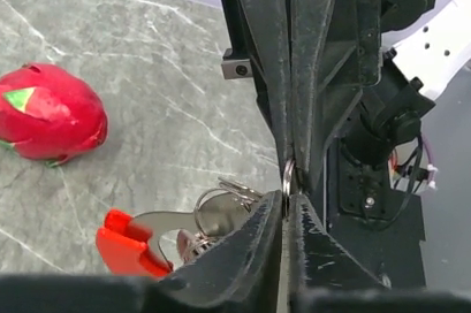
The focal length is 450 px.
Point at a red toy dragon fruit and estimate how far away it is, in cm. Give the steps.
Location: (37, 109)
Opposite edges: (10, 145), (47, 64)
Span in the image = √((47 - 10)² + (145 - 64)²) = 89 px
True span ≈ 8.3 cm
Depth = focal length · true span / span in the image = 450 · 8.3 / 89 = 42.0 cm
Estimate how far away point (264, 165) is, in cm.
54.8
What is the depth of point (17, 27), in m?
0.57
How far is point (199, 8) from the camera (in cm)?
69.8
